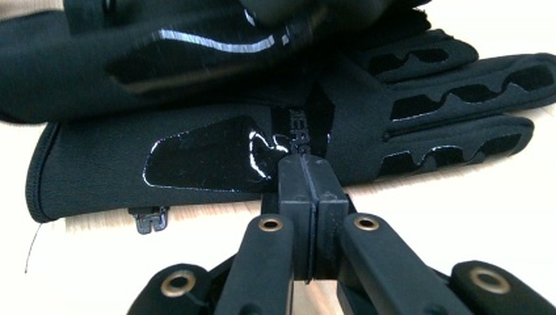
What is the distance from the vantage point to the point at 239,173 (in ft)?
0.384

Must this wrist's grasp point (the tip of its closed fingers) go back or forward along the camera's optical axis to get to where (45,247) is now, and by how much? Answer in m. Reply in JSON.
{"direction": "forward", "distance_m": 0.028}

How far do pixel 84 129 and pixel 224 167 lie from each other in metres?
0.060

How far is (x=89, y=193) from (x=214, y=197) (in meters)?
0.049

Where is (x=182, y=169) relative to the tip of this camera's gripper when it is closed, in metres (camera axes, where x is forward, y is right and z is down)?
(0.004, -0.047, -0.001)

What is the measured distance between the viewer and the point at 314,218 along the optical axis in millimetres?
79

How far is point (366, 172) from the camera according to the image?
0.119 m

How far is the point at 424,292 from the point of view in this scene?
4.7cm

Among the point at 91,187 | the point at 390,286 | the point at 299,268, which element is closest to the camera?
the point at 390,286

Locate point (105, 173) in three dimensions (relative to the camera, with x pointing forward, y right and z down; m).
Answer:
(0.113, -0.069, 0.007)

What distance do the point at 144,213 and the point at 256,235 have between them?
93 millimetres

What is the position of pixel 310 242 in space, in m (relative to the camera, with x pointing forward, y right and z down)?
(0.078, 0.009, 0.023)

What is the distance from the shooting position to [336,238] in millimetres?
77

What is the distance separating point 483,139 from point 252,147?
0.100 m

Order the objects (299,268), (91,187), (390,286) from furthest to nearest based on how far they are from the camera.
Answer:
(91,187) → (299,268) → (390,286)

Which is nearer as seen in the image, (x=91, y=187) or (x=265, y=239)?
(x=265, y=239)

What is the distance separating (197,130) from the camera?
0.120 m

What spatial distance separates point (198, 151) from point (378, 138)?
0.247ft

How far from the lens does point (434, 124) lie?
0.124m

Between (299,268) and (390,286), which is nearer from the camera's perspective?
(390,286)

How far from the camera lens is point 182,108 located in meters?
0.124

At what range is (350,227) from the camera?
0.212ft

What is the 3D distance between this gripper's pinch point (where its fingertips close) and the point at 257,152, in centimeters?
2.0

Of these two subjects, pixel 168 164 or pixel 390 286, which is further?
pixel 168 164

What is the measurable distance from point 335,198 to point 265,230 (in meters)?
0.024

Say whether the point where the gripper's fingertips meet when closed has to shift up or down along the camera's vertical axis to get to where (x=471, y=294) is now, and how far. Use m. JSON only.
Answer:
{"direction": "down", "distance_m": 0.018}

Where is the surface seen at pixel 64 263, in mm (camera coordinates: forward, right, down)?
(136, -102, 51)
